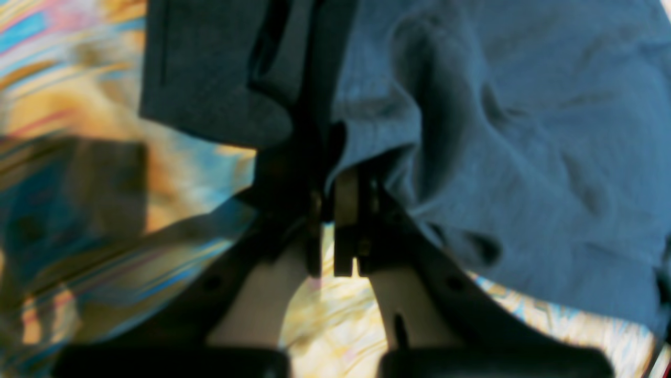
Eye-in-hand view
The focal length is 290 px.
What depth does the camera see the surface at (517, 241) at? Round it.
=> Looking through the camera, the surface at (517, 241) is about 0.17 meters away.
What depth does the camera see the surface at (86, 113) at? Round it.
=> Looking through the camera, the surface at (86, 113) is about 0.08 meters away.
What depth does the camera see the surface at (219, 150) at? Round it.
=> Looking through the camera, the surface at (219, 150) is about 0.10 meters away.
